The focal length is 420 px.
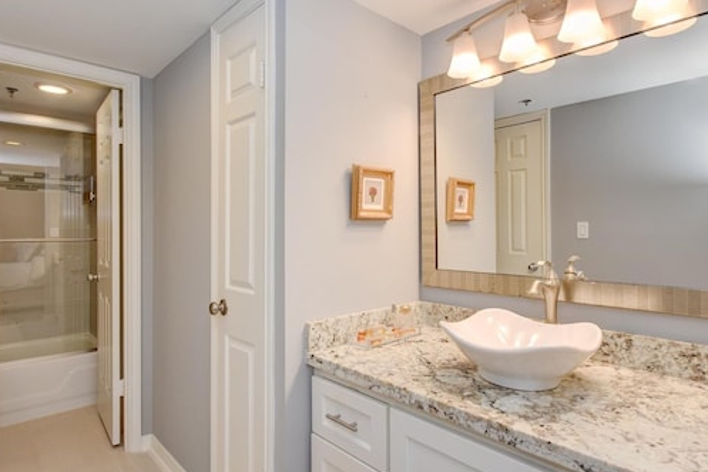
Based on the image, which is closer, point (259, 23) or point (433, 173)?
point (259, 23)

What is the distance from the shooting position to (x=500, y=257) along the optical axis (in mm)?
1677

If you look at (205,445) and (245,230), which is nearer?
(245,230)

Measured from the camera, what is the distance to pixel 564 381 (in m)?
1.24

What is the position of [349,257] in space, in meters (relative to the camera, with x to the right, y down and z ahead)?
(-0.02, 0.08, 1.63)

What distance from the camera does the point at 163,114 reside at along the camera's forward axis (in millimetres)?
2334

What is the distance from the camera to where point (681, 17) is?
123 cm

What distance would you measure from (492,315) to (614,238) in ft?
1.53

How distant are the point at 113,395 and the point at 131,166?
4.43 feet

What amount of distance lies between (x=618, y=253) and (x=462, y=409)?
78cm

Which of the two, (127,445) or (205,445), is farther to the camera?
(127,445)

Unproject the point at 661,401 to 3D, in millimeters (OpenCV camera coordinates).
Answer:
(774, 415, 1096)

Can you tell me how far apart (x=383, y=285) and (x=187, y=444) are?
130 cm

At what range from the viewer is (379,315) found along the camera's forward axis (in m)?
1.72

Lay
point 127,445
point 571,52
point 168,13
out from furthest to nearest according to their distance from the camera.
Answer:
point 127,445, point 168,13, point 571,52

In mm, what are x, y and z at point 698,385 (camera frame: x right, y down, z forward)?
(948, 410, 1198)

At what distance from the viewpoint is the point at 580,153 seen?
1477 millimetres

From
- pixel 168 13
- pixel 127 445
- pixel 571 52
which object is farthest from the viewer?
pixel 127 445

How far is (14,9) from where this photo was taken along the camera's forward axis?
165 cm

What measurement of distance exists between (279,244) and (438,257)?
0.75 meters

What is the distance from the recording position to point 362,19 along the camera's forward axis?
1.65 metres

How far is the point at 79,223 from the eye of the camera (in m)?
3.71

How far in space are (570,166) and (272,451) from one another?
1.44 m
